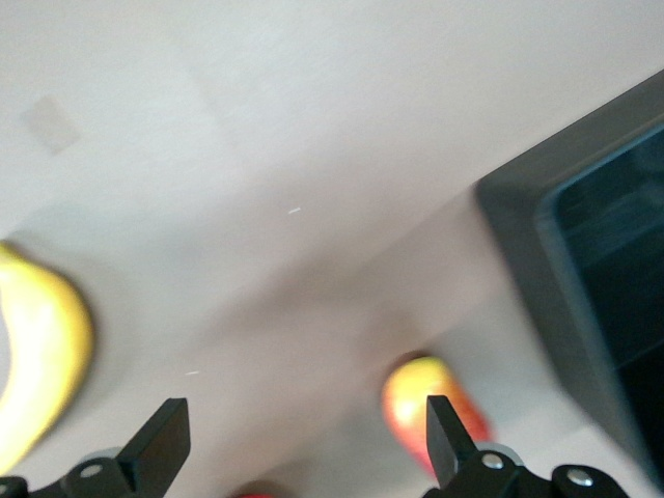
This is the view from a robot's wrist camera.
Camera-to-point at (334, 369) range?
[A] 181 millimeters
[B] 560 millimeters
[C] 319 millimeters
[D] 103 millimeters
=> C
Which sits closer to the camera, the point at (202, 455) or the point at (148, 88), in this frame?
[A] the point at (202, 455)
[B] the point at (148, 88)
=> B
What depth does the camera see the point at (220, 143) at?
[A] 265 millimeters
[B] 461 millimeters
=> A
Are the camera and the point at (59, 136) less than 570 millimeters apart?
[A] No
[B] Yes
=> B
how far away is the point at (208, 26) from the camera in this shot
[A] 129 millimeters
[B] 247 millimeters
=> B
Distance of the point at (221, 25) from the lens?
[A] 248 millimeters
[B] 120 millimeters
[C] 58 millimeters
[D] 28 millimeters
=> A
